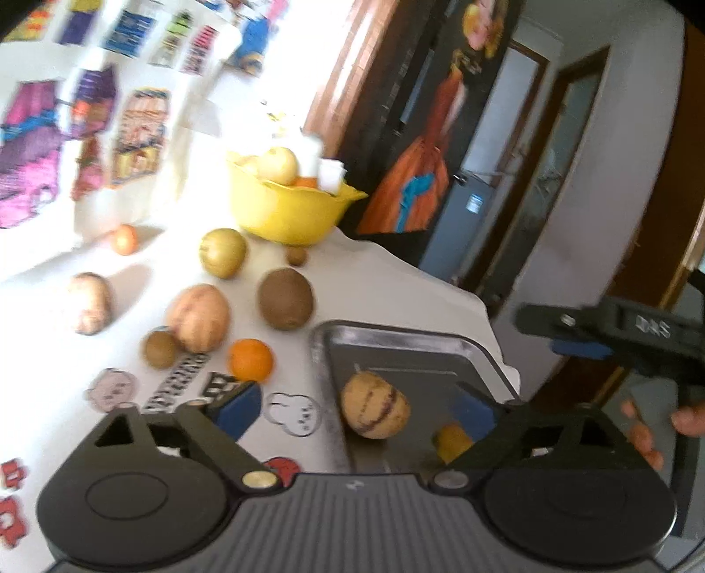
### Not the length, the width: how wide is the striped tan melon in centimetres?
4.9cm

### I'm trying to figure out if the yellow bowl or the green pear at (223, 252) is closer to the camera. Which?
The green pear

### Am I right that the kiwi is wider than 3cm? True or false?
True

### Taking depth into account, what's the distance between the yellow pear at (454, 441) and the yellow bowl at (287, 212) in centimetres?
32.8cm

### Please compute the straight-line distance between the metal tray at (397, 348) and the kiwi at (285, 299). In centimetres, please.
12.6cm

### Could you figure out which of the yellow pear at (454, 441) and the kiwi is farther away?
The kiwi

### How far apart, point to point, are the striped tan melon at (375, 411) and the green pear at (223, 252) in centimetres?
21.7cm

